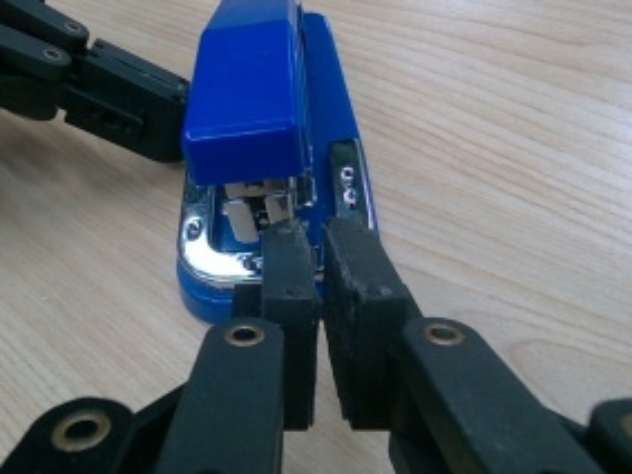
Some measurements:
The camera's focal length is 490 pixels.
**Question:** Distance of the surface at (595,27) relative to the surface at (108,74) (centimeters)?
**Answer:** approx 18 centimeters

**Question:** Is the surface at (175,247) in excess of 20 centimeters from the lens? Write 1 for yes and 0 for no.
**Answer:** 0

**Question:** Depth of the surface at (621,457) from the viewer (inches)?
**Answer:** Around 2 inches.

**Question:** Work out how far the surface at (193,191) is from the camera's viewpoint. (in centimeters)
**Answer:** Close to 14 centimeters.

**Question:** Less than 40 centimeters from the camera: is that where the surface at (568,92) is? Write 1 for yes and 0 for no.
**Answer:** 1

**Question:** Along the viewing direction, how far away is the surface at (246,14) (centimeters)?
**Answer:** Estimated at 11 centimeters.

